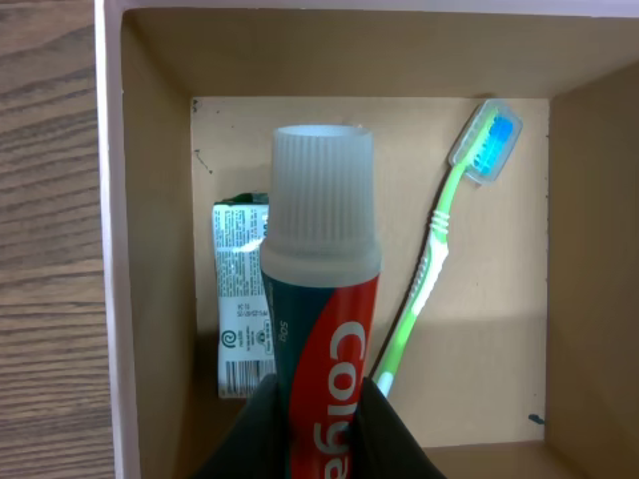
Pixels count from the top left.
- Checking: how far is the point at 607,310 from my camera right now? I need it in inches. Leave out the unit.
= 7.2
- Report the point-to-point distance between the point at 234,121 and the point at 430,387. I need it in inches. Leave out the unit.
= 6.5
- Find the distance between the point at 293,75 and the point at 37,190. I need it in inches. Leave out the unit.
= 5.2
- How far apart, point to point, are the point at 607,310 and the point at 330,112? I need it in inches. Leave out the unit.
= 6.0
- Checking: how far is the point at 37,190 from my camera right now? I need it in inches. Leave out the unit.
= 8.0
